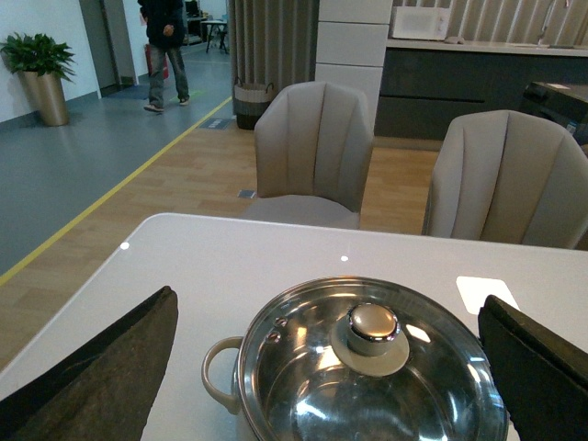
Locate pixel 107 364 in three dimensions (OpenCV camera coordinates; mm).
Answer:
(-36, 27, 70)

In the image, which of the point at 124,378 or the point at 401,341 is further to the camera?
the point at 401,341

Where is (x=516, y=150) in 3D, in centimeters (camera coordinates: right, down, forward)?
(67.3, -22.7, 109.2)

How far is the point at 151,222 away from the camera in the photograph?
2.685 ft

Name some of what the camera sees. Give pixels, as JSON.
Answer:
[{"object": "lid", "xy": [367, 385]}, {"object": "person", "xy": [165, 45]}]

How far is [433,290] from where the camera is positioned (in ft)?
2.130

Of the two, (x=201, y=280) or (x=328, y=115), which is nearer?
(x=201, y=280)

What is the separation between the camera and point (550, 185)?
1079 millimetres

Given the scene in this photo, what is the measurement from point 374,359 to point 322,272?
384 millimetres

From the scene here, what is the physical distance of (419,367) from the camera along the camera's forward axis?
1.251 ft

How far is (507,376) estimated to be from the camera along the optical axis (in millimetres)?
88

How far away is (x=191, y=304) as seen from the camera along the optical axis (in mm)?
603

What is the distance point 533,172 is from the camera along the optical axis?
3.592 feet

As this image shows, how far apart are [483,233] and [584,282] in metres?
0.569

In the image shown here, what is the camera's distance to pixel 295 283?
655 millimetres

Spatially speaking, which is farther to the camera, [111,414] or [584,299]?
[584,299]

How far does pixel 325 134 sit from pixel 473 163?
57.9 cm

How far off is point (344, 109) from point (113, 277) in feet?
3.438
